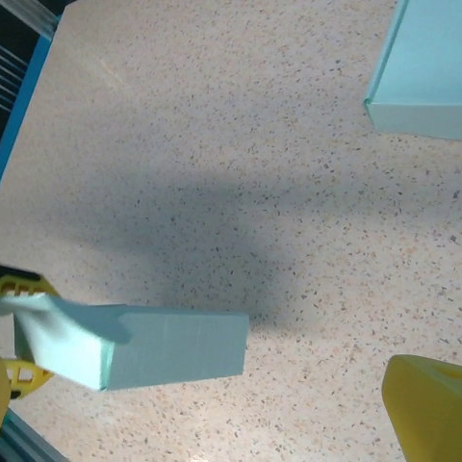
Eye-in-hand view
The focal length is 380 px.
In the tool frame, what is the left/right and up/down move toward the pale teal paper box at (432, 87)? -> right by 16.1 cm, up by 5.1 cm
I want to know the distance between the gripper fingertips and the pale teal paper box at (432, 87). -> 26.2 cm
